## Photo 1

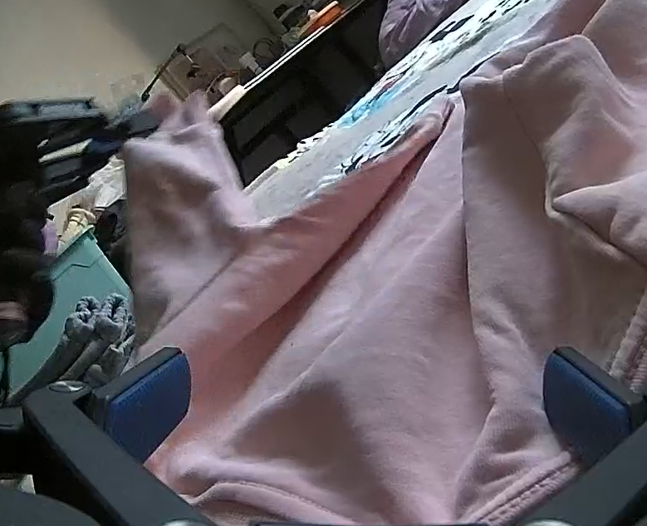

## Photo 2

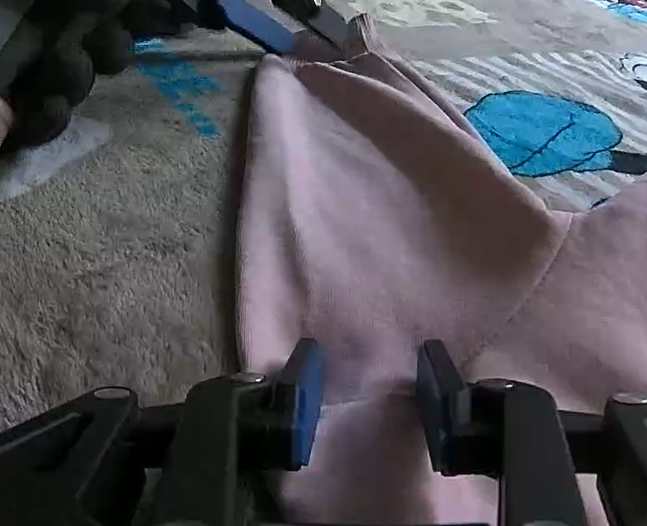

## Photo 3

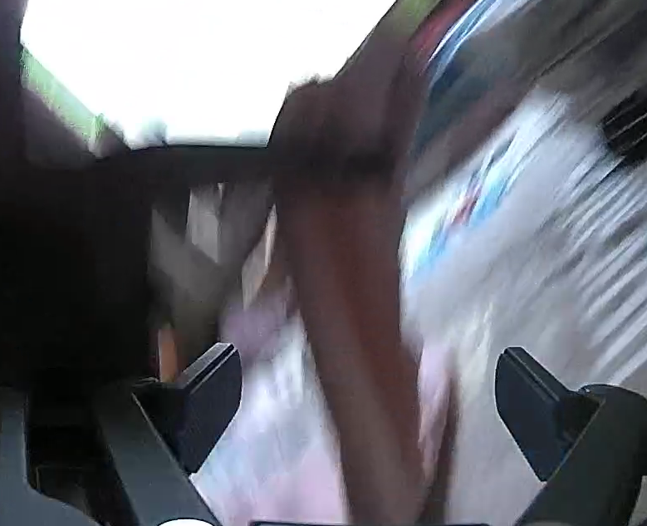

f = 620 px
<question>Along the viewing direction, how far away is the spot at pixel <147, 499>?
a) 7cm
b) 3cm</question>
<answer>a</answer>
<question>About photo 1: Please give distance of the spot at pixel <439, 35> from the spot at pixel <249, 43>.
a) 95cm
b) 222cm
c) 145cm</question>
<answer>c</answer>
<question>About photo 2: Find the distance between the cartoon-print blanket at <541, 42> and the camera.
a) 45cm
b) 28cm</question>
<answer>a</answer>
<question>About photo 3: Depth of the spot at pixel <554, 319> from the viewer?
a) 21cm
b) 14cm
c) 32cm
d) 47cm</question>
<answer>c</answer>
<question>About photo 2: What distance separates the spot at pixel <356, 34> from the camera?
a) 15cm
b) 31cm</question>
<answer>b</answer>
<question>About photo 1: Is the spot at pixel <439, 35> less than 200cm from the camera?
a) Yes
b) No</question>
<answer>a</answer>
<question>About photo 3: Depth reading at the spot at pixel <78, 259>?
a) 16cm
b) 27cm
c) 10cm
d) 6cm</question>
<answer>a</answer>
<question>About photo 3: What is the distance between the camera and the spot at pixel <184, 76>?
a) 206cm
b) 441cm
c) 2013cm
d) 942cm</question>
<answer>a</answer>
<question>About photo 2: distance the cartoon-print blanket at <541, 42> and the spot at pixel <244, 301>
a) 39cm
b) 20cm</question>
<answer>a</answer>
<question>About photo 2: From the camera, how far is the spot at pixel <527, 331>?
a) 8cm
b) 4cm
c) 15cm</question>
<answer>c</answer>
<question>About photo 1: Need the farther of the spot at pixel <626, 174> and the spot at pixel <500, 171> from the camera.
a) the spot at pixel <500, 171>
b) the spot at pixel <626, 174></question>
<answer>a</answer>
